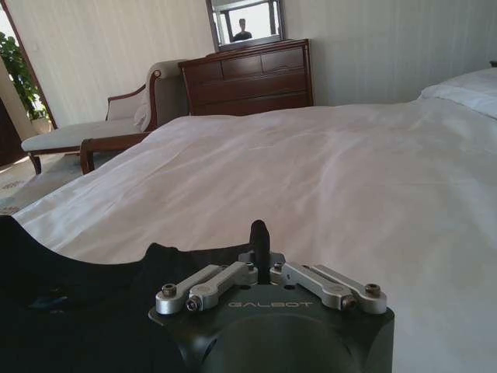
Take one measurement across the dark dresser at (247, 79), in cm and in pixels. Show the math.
Physical size: about 110.8 cm
Edge pixels: (186, 88), (309, 71)
Apparent size = sqrt((309 - 186)^2 + (88 - 71)^2) = 124 px
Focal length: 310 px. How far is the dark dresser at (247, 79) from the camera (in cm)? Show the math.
Depth = focal length * physical size / apparent size = 310 * 110.8 / 124 = 277.0 cm
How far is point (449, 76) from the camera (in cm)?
266.8
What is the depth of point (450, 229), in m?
0.359
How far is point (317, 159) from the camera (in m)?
0.641
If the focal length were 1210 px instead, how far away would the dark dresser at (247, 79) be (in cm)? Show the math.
Depth = focal length * physical size / apparent size = 1210 * 110.8 / 124 = 1081.2 cm
